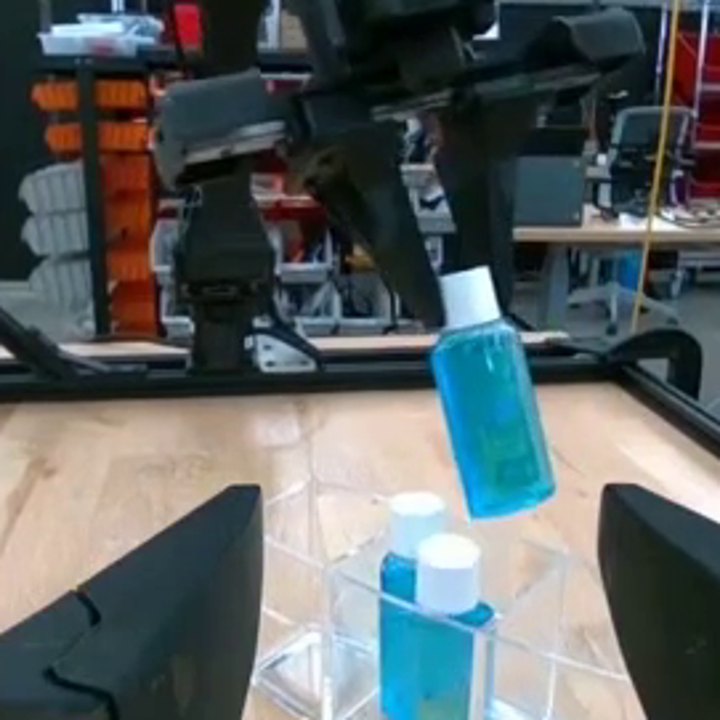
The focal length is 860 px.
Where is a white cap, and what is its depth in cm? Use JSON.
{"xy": [447, 553], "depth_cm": 31.1}
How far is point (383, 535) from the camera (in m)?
0.515
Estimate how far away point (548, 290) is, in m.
2.720
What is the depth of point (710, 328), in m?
4.166
